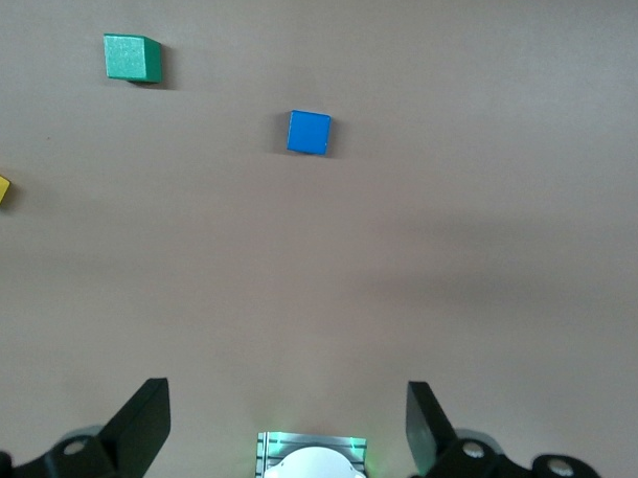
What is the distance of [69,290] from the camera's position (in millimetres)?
625

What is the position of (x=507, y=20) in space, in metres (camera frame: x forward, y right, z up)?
(0.519, 0.243, 0.282)

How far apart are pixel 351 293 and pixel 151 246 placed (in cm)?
31.3

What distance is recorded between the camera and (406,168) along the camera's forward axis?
1.884 feet

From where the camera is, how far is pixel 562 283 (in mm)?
630

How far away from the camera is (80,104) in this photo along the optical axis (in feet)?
1.78

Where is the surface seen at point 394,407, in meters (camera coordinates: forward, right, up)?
(0.697, 0.132, -0.293)

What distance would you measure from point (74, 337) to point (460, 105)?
68.9 centimetres

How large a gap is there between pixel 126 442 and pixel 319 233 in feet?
1.62

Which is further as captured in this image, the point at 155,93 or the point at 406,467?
the point at 406,467

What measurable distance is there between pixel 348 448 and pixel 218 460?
0.786 ft

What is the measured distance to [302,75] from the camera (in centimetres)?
53.6

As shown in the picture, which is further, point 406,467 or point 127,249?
point 406,467

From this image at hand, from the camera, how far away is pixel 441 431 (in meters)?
0.11

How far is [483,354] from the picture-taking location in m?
0.67

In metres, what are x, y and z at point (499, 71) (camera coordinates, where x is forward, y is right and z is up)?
(0.537, 0.240, 0.223)

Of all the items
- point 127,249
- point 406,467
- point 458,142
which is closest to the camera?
point 458,142

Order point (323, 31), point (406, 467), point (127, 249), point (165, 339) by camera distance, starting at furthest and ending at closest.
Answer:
point (406, 467) > point (165, 339) > point (127, 249) > point (323, 31)

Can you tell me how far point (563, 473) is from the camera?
92 mm

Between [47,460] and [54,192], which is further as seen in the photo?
[54,192]

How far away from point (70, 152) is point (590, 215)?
75.7 cm

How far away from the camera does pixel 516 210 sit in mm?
594

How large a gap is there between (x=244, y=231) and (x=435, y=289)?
0.31 metres
